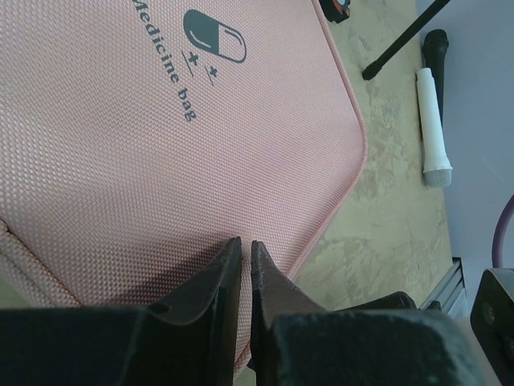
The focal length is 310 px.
The lateral shift required before the jaws line up with the pill logo is 15 mm to the left.
The pill logo lies ahead of the gripper tips, along the gripper axis, by 74 mm.
